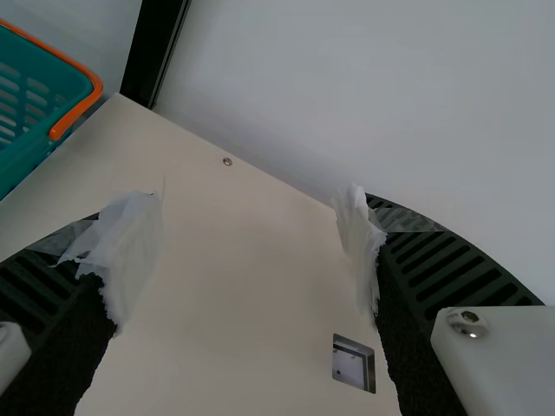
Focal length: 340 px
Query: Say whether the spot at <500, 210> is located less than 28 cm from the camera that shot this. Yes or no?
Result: No.
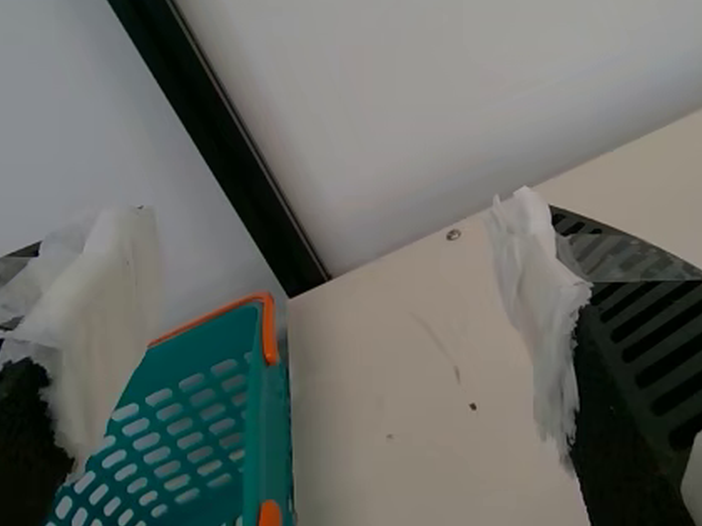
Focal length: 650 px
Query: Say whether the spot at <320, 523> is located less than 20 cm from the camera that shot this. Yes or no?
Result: No.
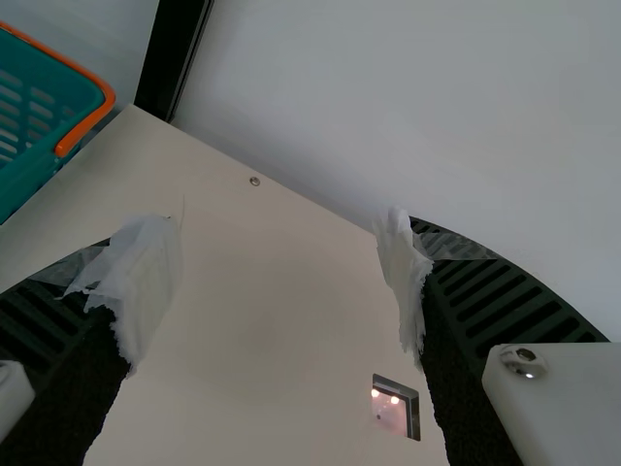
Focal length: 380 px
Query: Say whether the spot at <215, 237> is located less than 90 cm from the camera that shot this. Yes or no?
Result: Yes.
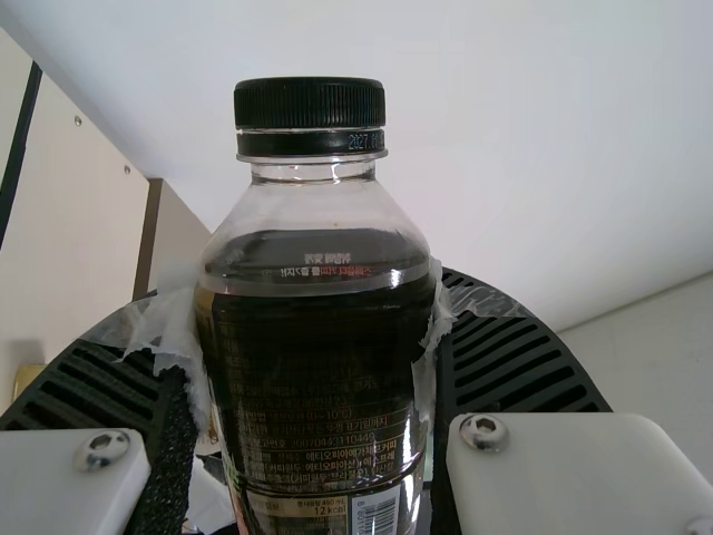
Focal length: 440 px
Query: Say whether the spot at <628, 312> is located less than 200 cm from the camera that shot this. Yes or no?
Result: Yes.
